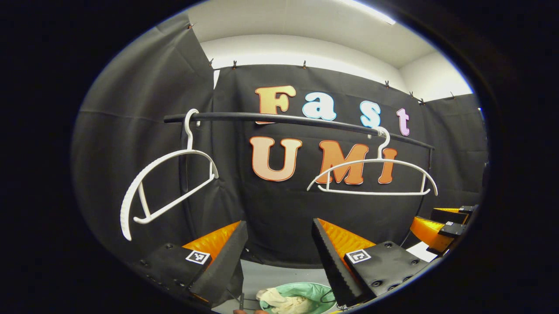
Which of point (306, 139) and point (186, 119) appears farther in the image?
point (306, 139)

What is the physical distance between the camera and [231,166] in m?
1.01

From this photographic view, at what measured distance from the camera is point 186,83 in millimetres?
540

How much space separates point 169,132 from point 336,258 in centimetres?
72.5

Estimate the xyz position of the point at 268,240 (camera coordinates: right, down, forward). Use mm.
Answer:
(-103, 833, 1068)

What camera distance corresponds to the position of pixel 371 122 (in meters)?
0.88

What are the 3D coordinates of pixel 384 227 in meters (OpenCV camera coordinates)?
(1.010, 0.754, 0.903)

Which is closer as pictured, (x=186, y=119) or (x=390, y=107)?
(x=186, y=119)

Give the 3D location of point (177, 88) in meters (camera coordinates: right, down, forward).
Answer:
(-0.514, -0.405, 0.466)

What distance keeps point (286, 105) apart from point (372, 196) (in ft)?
3.40

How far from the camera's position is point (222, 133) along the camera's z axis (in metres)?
0.95

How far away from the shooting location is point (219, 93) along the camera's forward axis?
929 millimetres

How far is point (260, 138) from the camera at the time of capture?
3.092 ft

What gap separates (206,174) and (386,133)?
3.245 ft

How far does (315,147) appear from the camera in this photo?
36.01 inches

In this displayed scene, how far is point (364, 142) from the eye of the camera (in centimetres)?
88.7

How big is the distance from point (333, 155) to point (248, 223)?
0.92 meters

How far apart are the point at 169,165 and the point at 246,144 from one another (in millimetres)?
568

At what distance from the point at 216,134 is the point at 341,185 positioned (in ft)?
3.26

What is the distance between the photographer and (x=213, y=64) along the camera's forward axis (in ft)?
2.92

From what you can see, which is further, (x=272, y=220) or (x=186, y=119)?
(x=272, y=220)
